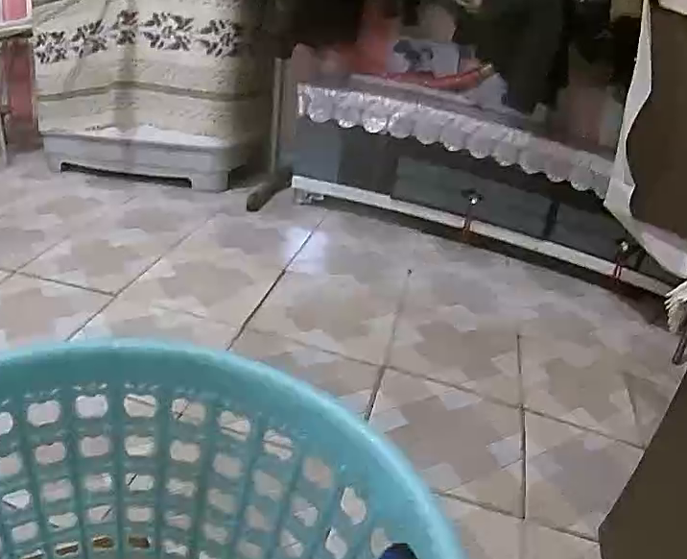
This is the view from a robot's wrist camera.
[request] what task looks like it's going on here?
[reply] Probably a household chore, maybe laundry
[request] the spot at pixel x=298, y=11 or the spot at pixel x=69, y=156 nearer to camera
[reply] the spot at pixel x=298, y=11
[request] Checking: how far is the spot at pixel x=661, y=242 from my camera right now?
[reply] 1.54 m
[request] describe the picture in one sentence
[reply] A turquoise plastic basket with a lattice of holes sits in the foreground of a room with patterned tile flooring, with a cloth-covered item on a grey stand and a low grey unit with scalloped silvery trim behind it.
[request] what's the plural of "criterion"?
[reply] Criteria
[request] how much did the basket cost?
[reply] The photo can't tell me what the basket cost.
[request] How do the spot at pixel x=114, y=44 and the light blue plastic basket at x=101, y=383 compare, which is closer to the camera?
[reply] the light blue plastic basket at x=101, y=383
